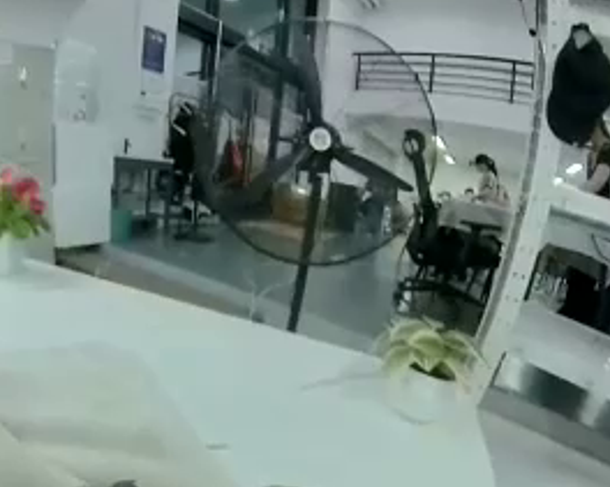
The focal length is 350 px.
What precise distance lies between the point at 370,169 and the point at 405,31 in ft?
22.072

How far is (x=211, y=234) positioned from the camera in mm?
3709

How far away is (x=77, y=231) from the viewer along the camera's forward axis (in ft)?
8.100

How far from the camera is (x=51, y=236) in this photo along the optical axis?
2289mm

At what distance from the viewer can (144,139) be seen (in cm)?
339.2

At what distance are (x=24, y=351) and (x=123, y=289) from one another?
197mm

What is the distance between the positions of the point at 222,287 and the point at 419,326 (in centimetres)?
193.4

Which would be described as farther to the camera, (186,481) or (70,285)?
(70,285)

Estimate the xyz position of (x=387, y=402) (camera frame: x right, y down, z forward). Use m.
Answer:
(0.074, 0.129, 0.280)

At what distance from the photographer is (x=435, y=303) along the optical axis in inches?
97.66

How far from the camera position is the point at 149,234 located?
10.648 feet

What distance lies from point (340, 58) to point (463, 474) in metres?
1.192

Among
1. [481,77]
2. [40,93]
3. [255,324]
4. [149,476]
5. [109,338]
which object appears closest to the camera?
[149,476]

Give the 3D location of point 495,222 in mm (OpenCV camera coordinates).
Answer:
(1140, -151, 2122)

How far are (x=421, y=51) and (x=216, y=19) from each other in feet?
12.894

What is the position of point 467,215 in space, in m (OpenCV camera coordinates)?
(1.018, -0.192, 2.248)

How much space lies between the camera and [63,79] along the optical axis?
90.35 inches

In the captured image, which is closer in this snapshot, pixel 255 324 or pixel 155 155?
pixel 255 324

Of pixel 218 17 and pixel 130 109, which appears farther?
pixel 218 17

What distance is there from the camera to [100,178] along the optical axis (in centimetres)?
260.3

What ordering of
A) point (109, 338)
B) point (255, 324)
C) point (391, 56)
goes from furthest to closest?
point (391, 56)
point (255, 324)
point (109, 338)

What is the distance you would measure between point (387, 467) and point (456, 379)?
8.6cm

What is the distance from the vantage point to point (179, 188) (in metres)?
3.824
